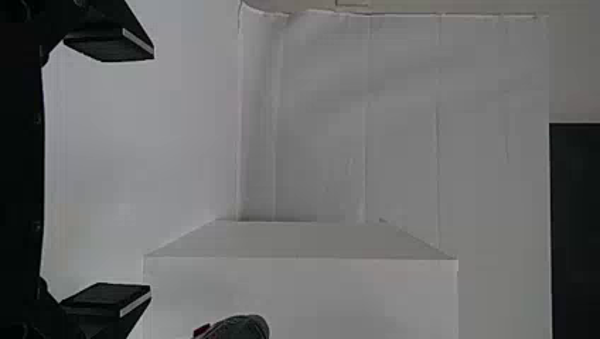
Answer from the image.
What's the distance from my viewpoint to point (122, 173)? 35 centimetres
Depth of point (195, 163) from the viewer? 60 centimetres
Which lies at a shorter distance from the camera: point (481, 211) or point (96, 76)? Point (96, 76)
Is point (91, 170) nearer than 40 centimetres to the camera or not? Yes
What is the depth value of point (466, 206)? 97 centimetres
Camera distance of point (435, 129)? 99 centimetres
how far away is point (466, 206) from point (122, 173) 97 centimetres
